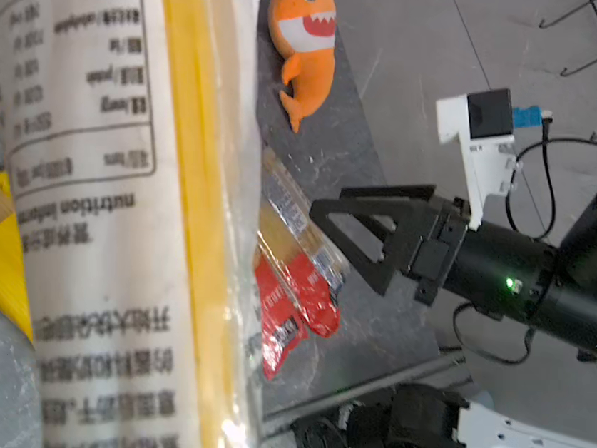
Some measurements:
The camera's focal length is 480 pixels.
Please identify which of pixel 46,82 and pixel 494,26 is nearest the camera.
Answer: pixel 46,82
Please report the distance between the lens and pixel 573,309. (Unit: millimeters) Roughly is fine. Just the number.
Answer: 380
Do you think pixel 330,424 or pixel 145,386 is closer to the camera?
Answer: pixel 145,386
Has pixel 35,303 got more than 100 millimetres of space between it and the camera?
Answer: no
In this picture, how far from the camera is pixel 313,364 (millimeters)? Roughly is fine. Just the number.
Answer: 687
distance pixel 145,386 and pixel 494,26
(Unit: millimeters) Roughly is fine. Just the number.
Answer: 924
